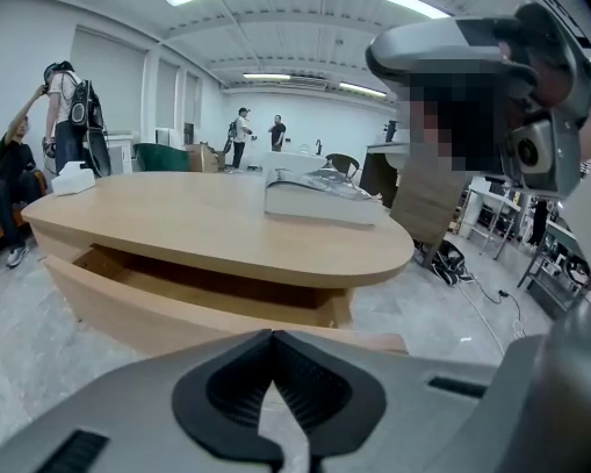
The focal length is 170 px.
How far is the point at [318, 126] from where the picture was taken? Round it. I'd say 4.22 metres.
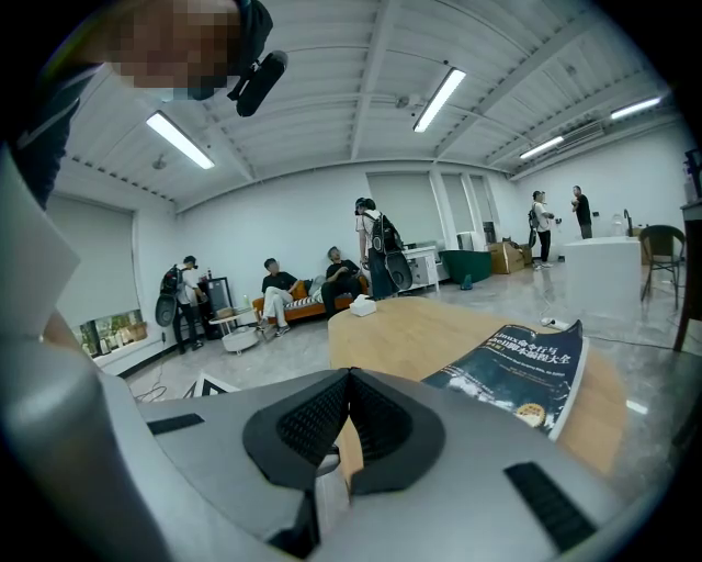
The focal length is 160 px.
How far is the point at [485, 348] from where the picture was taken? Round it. I'd say 0.22 metres.
